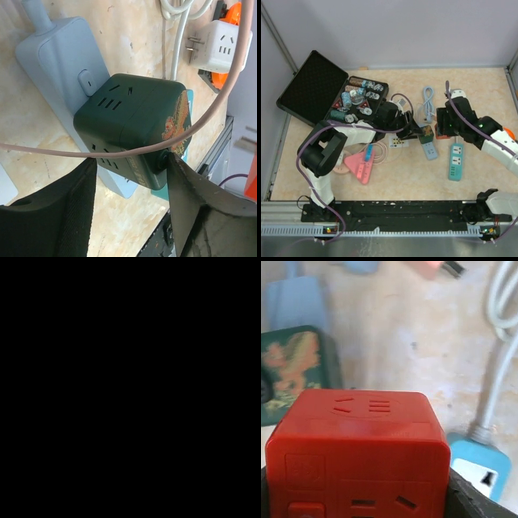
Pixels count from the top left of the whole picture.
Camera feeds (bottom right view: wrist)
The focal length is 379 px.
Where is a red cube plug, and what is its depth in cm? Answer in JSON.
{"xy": [357, 484], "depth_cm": 11.9}
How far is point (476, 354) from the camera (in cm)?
30.2
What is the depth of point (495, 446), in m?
0.31
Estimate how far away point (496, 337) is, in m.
0.30
